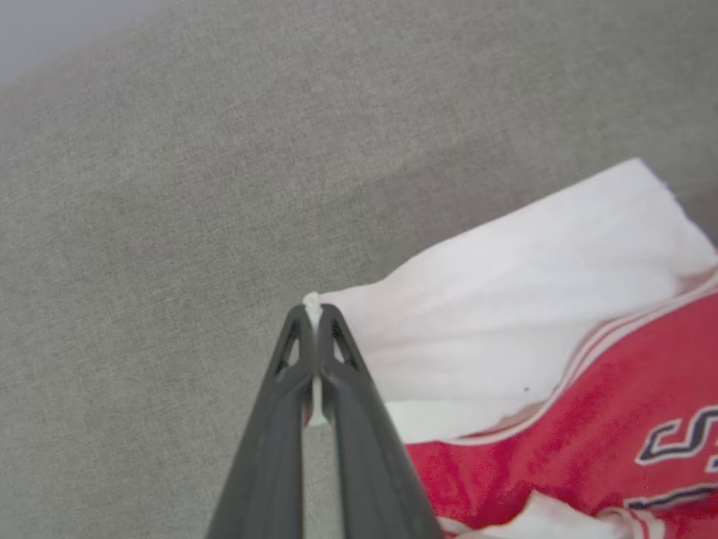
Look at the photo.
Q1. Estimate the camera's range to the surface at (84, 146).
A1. 19.9 cm from the camera.

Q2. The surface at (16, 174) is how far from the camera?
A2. Estimated at 20.3 cm.

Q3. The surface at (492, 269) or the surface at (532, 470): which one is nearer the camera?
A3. The surface at (492, 269) is closest.

